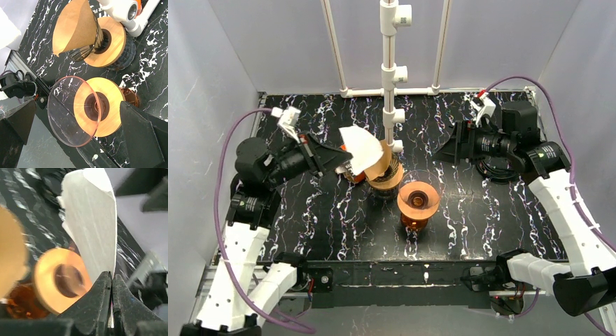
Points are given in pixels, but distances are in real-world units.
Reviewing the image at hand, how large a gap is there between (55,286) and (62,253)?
0.213ft

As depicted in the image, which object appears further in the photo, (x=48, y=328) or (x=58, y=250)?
(x=58, y=250)

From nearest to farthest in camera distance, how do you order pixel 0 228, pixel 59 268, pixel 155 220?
pixel 0 228
pixel 59 268
pixel 155 220

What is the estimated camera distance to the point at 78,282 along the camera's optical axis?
0.424 m

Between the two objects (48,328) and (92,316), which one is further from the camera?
(92,316)

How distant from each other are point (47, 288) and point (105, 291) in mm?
286

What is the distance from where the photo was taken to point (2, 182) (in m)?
0.601

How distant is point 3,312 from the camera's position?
18.50 inches

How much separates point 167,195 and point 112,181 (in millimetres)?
591

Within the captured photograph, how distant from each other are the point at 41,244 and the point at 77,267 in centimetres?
18.6

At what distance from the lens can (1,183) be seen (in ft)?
1.963

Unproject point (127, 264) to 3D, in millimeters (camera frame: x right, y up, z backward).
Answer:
(143, -42, -779)

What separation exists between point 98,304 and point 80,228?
6.2 centimetres

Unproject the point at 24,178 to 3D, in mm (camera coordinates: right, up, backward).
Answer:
(-157, 196, -654)

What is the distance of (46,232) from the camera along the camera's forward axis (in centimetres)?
62.1

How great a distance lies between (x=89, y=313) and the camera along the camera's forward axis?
83 millimetres

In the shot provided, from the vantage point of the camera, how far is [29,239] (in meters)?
0.579

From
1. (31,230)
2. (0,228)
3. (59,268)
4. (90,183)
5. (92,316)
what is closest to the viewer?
(92,316)

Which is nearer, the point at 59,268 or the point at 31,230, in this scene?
the point at 59,268

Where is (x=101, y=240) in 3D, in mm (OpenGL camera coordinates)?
(10, 7, -138)

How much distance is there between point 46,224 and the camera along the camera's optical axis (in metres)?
0.632

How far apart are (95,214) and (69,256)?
0.307 meters

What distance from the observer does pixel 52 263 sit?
0.407 metres
